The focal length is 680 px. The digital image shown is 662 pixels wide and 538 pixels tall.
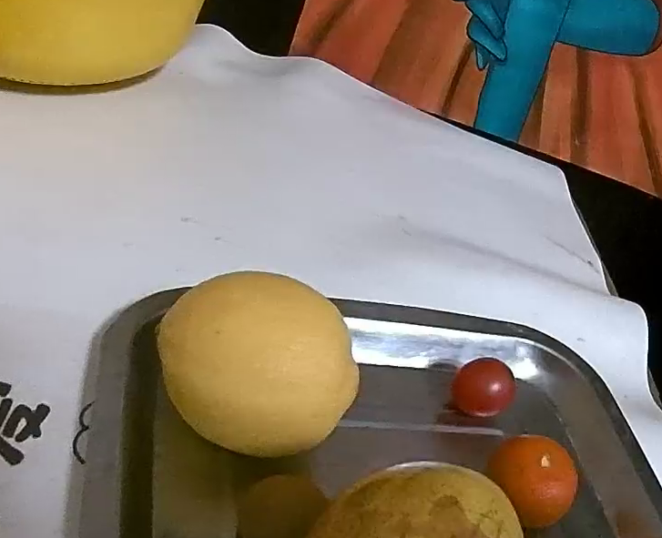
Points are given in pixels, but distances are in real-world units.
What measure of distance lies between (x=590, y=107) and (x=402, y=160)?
476mm

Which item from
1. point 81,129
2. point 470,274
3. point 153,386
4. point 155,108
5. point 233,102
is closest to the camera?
point 153,386

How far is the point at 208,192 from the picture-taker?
1.154ft

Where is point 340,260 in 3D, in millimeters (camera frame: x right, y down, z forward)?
(4, -4, 330)

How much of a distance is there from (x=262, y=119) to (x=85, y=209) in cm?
16.9

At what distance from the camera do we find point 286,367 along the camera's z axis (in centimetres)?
19.2

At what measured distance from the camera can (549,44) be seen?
77.3 centimetres

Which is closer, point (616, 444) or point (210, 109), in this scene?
point (616, 444)

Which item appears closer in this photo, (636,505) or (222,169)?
(636,505)

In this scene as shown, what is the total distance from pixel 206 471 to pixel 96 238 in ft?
0.445

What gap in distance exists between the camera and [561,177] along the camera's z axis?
536 mm

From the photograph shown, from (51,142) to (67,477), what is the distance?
0.740 ft

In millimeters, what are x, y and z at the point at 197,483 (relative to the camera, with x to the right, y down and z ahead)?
(-42, 65, 199)

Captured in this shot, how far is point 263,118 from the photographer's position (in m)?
0.448

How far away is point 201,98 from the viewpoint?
1.471 feet

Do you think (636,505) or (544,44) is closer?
(636,505)

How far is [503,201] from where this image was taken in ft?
1.491

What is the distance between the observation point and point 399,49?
789 mm

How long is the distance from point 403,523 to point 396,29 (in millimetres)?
738

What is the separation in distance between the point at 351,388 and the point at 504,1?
2.223ft

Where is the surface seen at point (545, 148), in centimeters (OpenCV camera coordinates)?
(27.6, -16.7, 85.5)

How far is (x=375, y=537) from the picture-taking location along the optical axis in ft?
0.388

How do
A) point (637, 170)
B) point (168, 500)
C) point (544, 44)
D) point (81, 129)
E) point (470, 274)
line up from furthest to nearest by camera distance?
point (637, 170), point (544, 44), point (81, 129), point (470, 274), point (168, 500)
